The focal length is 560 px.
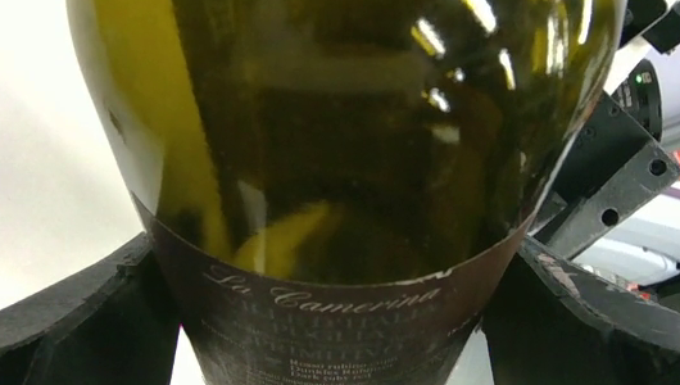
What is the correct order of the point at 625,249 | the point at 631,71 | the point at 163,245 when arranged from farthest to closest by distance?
the point at 625,249 > the point at 631,71 > the point at 163,245

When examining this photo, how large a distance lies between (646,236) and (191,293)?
47.9 cm

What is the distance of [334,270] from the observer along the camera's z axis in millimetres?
76

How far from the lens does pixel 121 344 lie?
96mm

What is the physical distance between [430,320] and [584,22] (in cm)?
4.8

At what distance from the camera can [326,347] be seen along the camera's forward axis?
0.286 ft

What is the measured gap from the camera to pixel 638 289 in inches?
21.31

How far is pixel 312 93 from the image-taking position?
61 mm

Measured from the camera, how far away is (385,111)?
61 mm

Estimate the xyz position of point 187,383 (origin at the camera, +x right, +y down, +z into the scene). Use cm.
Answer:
(-10.7, 13.3, 39.7)

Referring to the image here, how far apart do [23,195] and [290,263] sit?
0.345 meters

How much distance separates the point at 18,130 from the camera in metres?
0.367

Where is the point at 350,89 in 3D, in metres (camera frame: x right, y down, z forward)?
(0.001, -0.011, 0.060)

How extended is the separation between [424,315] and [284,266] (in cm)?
2.3

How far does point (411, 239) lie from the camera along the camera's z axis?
2.87 inches

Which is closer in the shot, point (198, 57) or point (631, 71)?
point (198, 57)

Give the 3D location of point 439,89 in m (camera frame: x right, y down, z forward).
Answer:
(0.011, -0.011, 0.061)

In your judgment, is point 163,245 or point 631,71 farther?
point 631,71

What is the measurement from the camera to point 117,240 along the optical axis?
1.286 feet

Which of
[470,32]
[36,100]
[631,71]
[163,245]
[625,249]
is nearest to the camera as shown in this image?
[470,32]

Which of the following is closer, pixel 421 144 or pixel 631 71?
pixel 421 144

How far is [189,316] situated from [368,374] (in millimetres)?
33

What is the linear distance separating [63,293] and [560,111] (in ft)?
0.268
